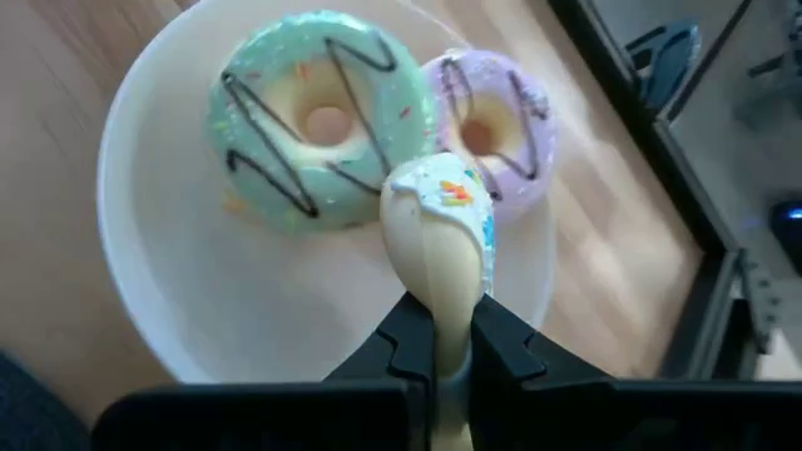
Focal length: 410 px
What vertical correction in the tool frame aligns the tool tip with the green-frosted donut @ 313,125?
up: 3.9 cm

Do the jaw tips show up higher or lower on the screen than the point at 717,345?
higher

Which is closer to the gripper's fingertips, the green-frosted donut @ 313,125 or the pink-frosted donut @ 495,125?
the green-frosted donut

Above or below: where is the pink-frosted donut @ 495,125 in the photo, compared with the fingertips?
above

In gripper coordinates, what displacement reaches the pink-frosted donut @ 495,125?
right: 3.1 cm, up: 3.3 cm and forward: 9.9 cm

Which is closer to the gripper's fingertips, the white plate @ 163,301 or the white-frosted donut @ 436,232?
the white-frosted donut

